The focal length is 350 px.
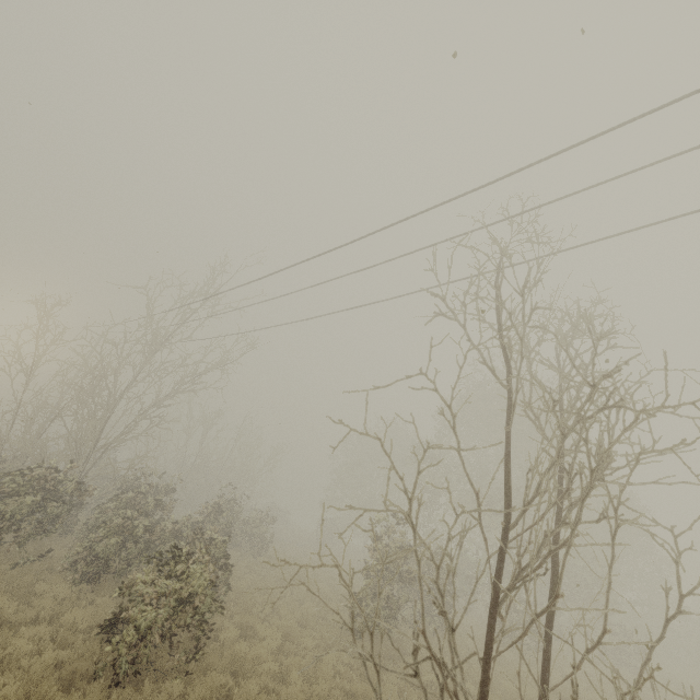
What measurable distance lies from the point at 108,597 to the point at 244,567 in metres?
8.56

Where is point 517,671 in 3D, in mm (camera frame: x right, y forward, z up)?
(1932, 4027, -3694)

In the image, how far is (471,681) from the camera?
11258 millimetres

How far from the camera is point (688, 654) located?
24562mm

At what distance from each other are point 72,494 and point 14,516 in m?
2.03

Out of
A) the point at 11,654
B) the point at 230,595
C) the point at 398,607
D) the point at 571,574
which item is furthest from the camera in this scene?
the point at 571,574

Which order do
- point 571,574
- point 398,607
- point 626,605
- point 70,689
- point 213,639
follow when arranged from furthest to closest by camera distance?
point 626,605 > point 571,574 > point 398,607 > point 213,639 > point 70,689

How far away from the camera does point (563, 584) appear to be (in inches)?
862

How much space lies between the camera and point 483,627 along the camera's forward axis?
19.6 metres

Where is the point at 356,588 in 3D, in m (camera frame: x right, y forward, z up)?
(0.33, 18.98, -12.96)

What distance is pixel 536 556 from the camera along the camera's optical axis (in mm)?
4738

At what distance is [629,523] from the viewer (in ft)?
13.9

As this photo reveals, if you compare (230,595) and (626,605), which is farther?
(626,605)

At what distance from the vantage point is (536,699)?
11.0 m

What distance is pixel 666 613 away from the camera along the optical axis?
4473 mm

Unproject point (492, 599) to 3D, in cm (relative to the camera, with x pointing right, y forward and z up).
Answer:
(184, 450, -322)

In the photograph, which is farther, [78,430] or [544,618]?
[544,618]

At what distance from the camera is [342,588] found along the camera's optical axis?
17.8 m

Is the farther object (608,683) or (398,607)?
(608,683)

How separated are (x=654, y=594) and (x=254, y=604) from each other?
1201 inches

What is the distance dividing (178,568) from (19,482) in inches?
272

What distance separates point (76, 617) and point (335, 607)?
1063cm
